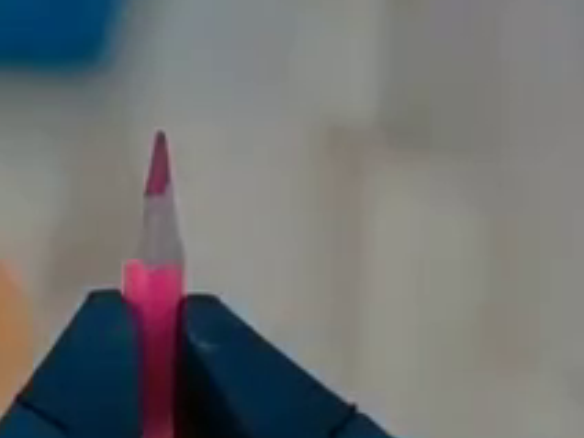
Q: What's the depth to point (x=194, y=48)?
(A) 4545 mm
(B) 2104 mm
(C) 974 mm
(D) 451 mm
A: D
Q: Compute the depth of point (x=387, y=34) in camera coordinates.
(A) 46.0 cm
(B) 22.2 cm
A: A
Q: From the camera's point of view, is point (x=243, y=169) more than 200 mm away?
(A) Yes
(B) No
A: A
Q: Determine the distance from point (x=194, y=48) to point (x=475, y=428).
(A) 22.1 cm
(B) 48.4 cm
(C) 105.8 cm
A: A
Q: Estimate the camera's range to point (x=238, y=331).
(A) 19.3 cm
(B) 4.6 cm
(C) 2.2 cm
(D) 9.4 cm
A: D
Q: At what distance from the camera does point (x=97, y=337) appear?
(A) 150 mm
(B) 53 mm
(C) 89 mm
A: C
